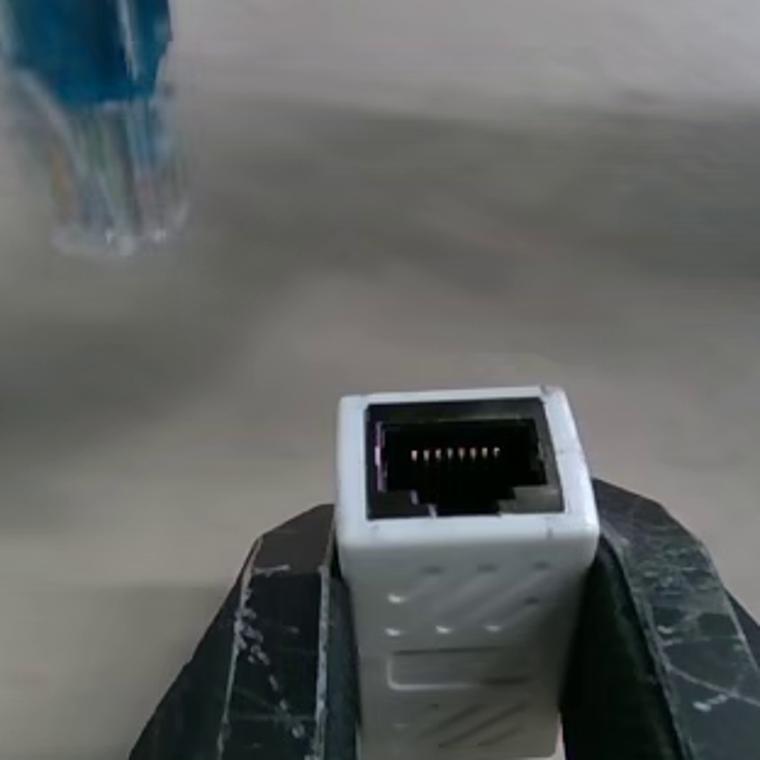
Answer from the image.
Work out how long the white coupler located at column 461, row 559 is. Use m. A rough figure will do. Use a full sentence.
The object referred to as the white coupler located at column 461, row 559 is roughly 0.03 meters long.
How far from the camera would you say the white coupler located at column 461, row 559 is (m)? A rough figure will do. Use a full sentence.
The z-distance from the camera to the white coupler located at column 461, row 559 is 0.08 meters.
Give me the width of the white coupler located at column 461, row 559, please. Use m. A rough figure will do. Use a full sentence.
The white coupler located at column 461, row 559 is approximately 0.02 meters in width.
